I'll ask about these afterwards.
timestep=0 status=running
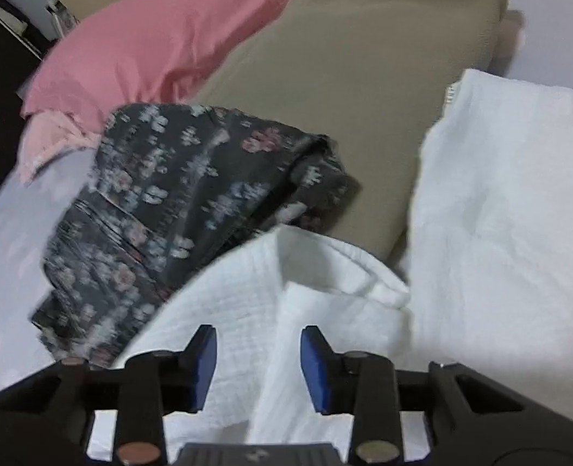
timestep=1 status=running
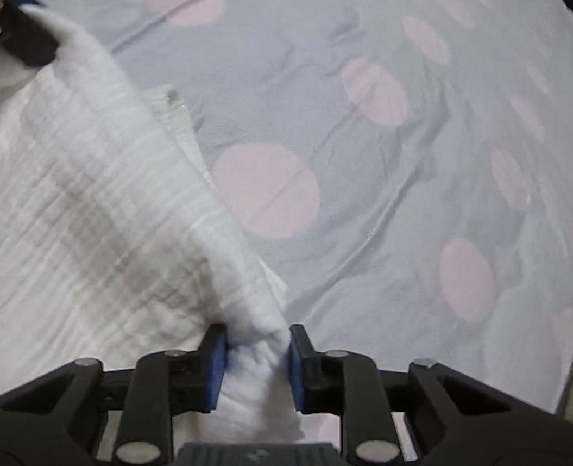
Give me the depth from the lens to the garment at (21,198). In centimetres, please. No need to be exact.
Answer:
Roughly 15 centimetres.
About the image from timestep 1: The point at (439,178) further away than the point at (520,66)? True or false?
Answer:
False.
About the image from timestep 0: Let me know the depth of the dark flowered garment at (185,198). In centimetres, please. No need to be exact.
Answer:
Roughly 30 centimetres.
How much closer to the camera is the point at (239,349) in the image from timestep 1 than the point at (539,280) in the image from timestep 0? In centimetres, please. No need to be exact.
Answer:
7 centimetres.
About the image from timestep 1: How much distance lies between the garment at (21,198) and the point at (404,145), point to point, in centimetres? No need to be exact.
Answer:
Roughly 28 centimetres.
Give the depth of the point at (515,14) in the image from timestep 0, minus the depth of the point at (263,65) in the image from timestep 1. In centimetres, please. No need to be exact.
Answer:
6 centimetres.
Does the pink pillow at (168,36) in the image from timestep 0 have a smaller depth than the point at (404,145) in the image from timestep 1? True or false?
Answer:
False.
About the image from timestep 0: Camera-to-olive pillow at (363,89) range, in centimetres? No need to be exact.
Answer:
Roughly 31 centimetres.
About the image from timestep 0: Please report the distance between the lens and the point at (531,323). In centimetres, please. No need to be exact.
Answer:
Roughly 18 centimetres.
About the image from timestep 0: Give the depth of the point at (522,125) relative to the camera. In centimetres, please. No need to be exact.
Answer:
Roughly 24 centimetres.
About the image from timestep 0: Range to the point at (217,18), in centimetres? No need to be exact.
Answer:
Roughly 56 centimetres.
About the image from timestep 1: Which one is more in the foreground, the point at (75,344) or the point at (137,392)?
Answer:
The point at (137,392).
